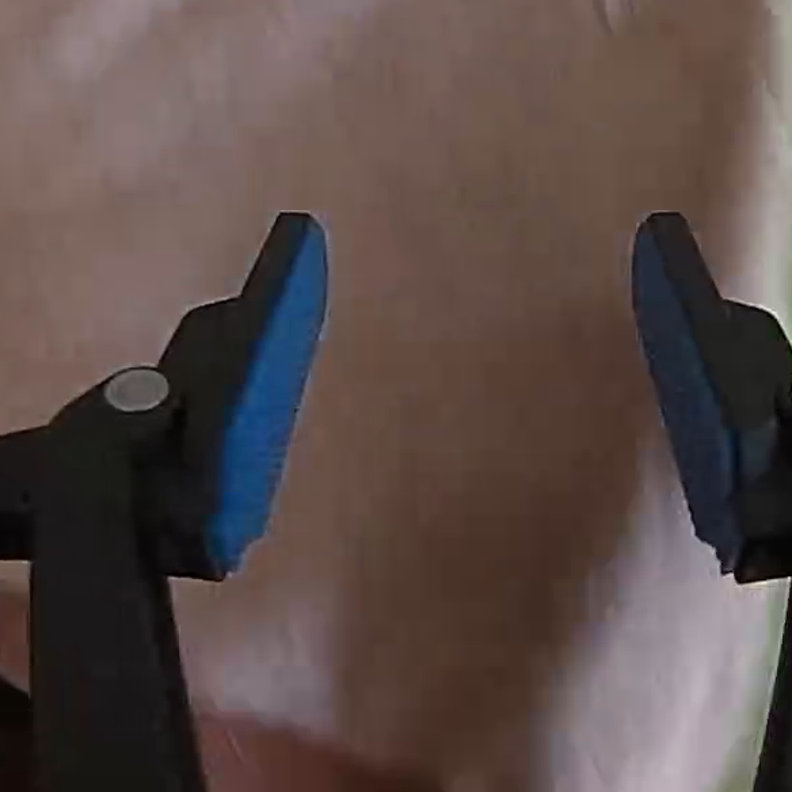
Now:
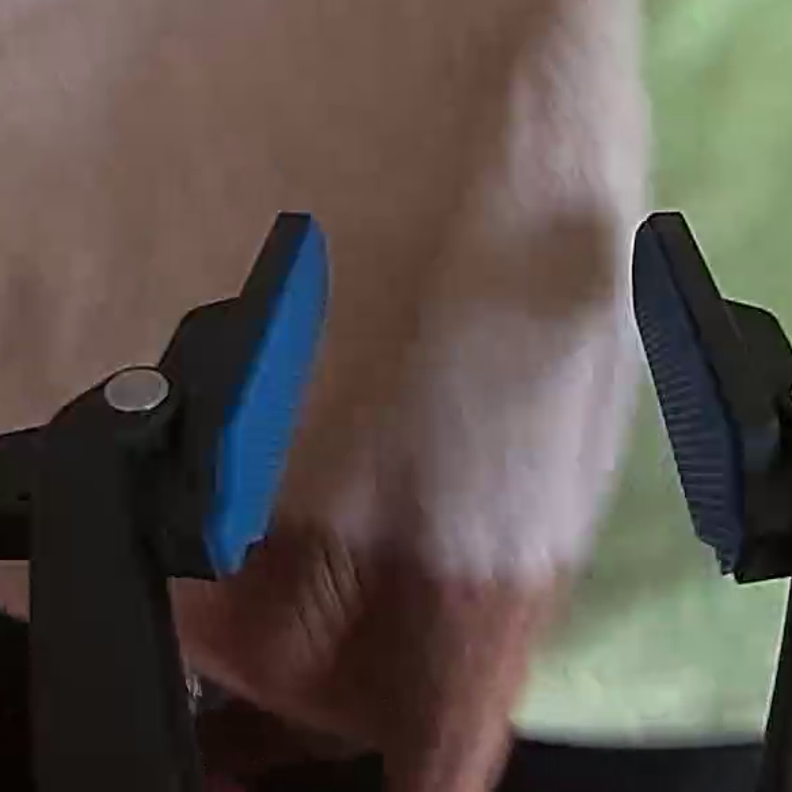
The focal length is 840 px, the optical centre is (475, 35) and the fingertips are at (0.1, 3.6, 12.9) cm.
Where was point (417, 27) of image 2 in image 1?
[544, 269]
